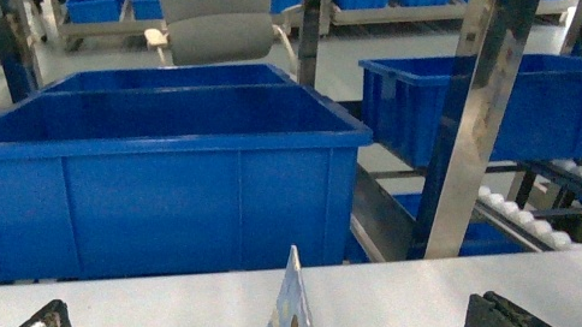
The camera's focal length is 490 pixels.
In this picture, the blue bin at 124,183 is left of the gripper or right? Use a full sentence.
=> In this image, the blue bin at 124,183 sits on the gripper's left.
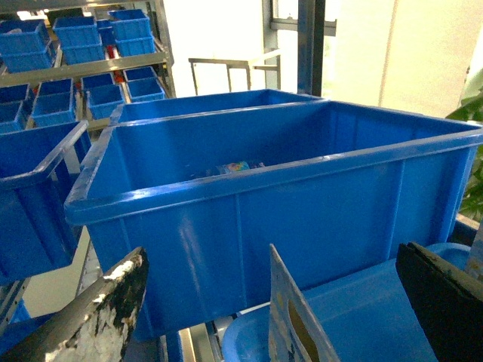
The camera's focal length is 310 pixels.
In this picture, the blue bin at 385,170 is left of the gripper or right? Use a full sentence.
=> In this image, the blue bin at 385,170 sits on the gripper's right.
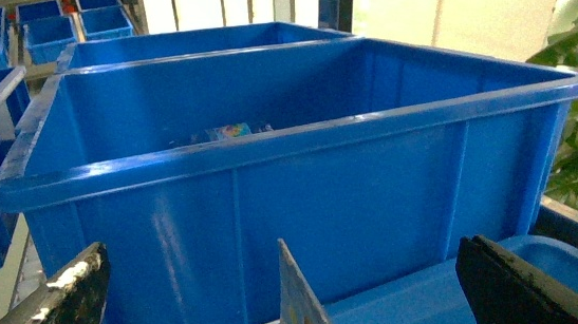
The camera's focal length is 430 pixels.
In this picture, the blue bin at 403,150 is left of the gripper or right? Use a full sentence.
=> In this image, the blue bin at 403,150 sits on the gripper's right.
